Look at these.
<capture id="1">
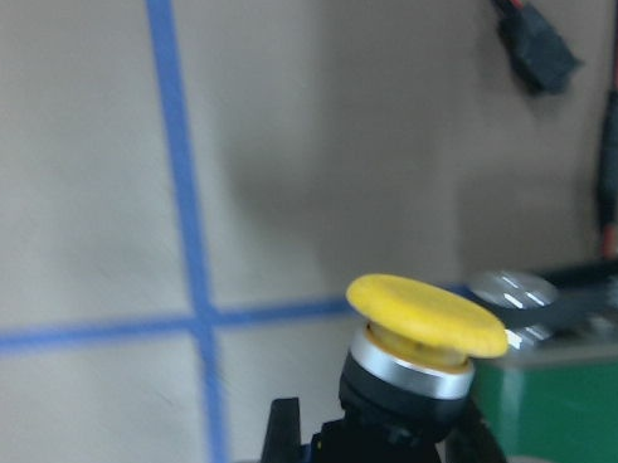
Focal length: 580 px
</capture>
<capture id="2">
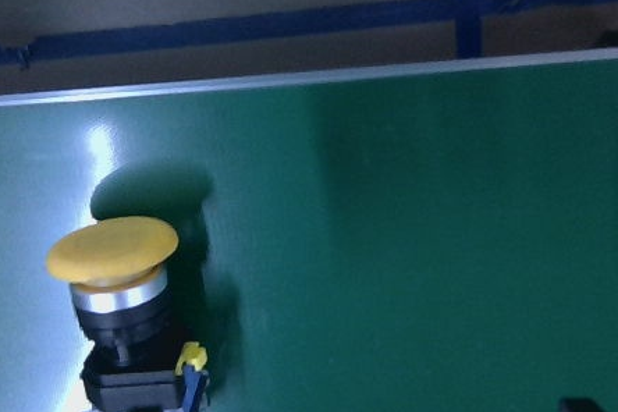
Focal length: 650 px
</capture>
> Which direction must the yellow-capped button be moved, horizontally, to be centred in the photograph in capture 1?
left
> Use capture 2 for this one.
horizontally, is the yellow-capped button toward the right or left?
left
